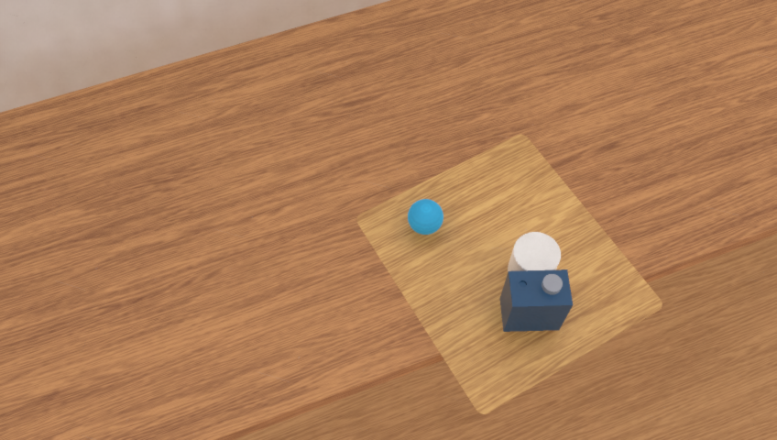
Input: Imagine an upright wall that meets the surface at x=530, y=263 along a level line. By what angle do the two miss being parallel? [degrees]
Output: 90°.
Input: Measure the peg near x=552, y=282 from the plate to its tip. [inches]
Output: 0.3 inches.
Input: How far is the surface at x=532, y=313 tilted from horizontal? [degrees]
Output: 90°.
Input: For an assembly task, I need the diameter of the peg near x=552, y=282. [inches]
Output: 0.8 inches.
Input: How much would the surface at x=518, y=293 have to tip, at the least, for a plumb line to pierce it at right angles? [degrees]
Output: 0°.
